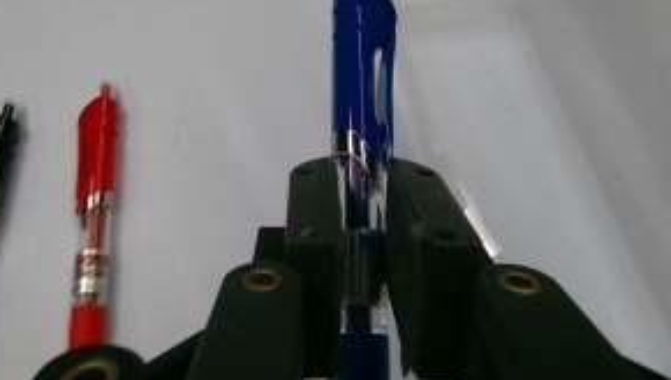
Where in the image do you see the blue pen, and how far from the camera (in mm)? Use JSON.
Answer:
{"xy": [359, 59], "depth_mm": 104}

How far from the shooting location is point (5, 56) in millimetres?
220

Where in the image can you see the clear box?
[653, 82]

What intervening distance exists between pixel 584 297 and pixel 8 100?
0.249 metres

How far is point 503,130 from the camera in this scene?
0.218 meters

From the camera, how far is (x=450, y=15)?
243 mm

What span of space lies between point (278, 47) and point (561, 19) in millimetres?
137

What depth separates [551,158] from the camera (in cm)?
21.4

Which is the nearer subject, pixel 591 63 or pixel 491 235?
pixel 491 235

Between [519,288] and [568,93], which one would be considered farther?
[568,93]

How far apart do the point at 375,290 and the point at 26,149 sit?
180 millimetres

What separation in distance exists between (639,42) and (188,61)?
0.212 meters

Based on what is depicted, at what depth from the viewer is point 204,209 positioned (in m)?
0.196

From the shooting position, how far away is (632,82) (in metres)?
0.231

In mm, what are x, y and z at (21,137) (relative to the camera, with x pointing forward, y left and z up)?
(205, 133, 22)

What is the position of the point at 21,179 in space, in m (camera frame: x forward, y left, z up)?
(0.197, 0.127, 0.004)

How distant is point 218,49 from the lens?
22.8 cm

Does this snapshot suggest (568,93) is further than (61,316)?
Yes

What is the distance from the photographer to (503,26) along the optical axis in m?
0.241
